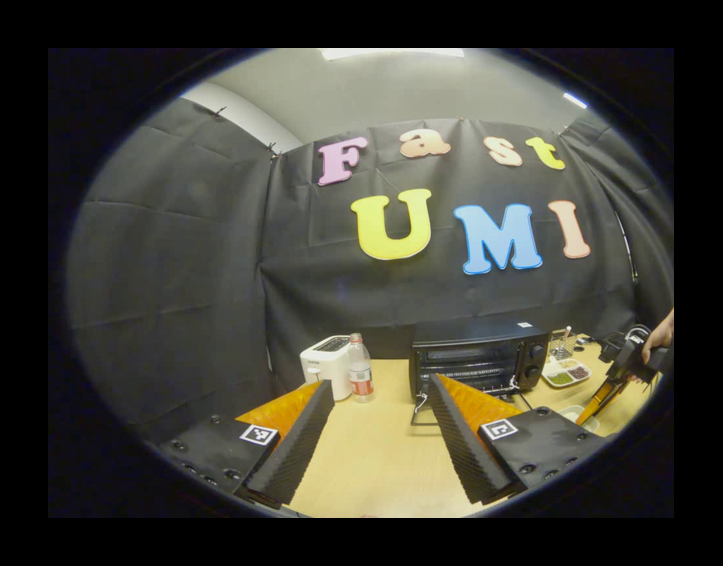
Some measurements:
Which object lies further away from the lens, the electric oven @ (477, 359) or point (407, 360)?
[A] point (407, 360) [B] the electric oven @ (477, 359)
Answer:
[A]
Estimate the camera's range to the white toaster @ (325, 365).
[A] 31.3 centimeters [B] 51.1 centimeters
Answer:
[B]
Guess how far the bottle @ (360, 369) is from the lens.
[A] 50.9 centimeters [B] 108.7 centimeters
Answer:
[A]
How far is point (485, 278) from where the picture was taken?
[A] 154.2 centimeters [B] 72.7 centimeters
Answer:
[B]
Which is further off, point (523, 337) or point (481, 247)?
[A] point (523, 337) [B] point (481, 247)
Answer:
[B]
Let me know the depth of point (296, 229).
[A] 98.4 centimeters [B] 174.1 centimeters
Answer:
[A]
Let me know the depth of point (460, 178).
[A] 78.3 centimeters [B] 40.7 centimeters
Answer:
[A]
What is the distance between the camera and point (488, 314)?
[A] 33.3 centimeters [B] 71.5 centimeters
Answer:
[B]
